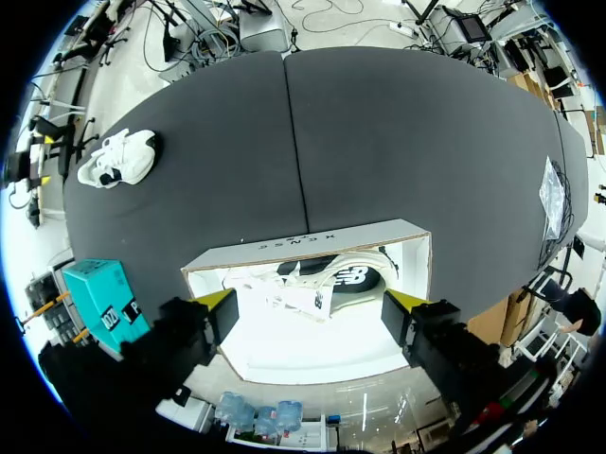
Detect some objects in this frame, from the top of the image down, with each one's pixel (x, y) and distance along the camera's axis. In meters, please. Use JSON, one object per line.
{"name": "white sneaker", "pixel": [272, 280], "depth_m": 0.271}
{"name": "cardboard box", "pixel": [280, 335], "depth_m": 0.377}

